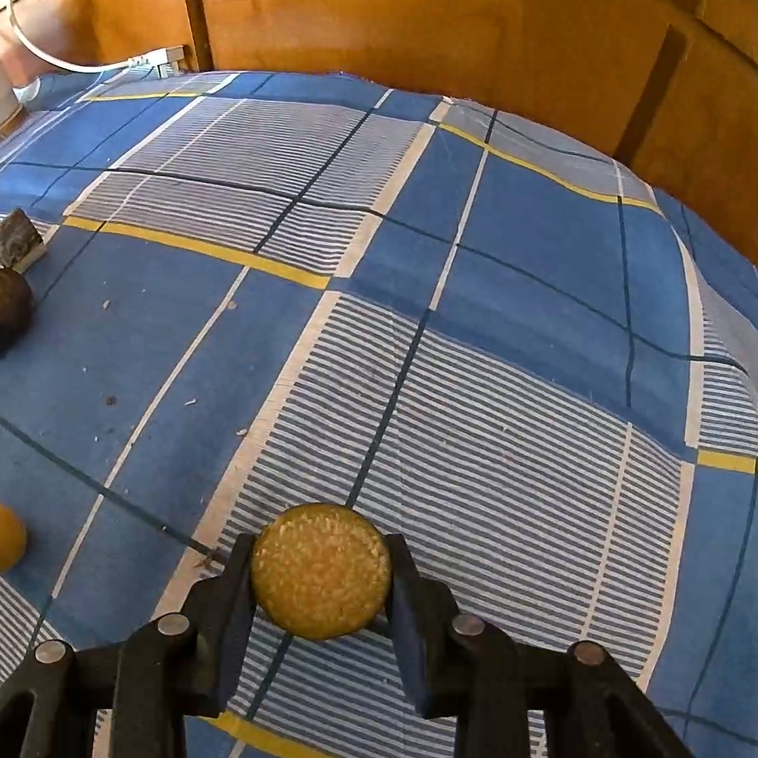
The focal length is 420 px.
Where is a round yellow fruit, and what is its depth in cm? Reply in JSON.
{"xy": [322, 582], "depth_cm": 9.8}
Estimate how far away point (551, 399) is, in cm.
14.1
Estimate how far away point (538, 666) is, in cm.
6.8
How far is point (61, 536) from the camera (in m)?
0.124
